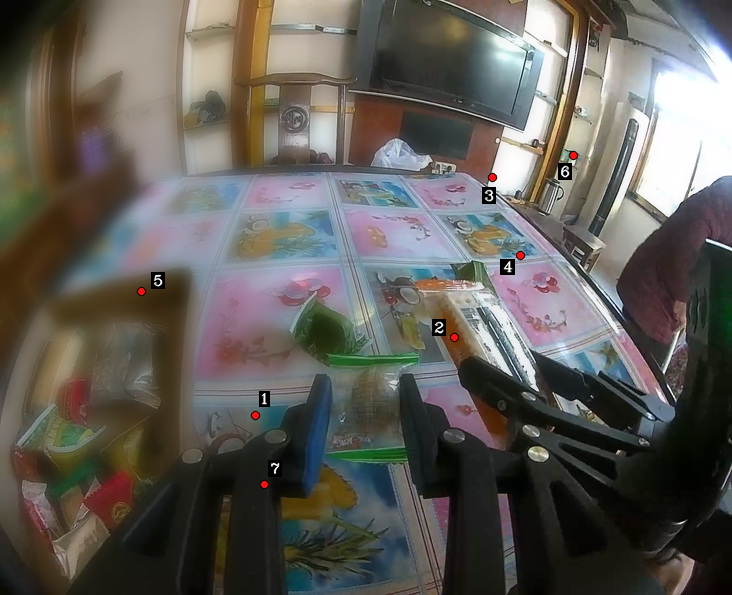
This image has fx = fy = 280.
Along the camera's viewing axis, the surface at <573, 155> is 166.8 centimetres out.
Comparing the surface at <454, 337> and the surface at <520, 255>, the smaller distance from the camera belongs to the surface at <454, 337>.
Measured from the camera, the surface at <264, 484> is 5.6 centimetres away.
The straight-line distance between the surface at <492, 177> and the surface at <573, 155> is 91.1 centimetres.
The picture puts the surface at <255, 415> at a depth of 16.7 centimetres.
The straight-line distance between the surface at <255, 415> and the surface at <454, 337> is 13.5 centimetres.
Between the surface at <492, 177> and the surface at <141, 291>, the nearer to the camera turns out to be the surface at <141, 291>.
